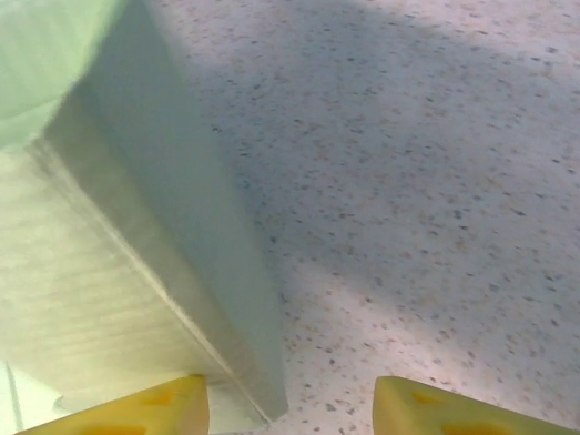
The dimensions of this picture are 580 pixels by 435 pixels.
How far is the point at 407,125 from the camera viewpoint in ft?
0.810

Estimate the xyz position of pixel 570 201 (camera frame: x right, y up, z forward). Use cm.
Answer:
(13.2, 0.8, 20.5)

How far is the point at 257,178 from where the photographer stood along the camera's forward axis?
0.265 meters

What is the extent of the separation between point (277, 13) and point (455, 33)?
0.404ft

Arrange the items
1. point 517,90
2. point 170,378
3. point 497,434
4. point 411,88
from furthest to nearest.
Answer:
point 411,88
point 517,90
point 170,378
point 497,434

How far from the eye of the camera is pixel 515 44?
9.64 inches

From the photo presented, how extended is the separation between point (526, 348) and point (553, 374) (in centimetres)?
1.4

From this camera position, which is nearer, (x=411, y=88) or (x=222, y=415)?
(x=222, y=415)

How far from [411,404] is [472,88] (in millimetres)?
213

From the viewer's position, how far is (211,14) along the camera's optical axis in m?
0.334

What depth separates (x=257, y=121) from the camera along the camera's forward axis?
0.922ft

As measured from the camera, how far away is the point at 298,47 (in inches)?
11.56

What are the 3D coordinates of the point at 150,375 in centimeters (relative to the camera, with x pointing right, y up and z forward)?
(-3.1, -3.5, 9.4)

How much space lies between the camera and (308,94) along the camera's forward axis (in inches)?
10.89

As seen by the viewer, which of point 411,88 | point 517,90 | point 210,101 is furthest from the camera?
point 210,101

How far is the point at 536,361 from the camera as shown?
18.5cm

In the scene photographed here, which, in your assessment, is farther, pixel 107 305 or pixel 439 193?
pixel 439 193

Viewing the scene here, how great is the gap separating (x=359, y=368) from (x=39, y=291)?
16.7 cm

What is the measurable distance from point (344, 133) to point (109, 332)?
0.664ft

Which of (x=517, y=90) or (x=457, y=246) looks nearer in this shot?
(x=457, y=246)

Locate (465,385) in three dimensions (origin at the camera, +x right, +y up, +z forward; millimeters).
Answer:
(78, -74, 189)

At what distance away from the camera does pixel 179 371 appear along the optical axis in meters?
0.092
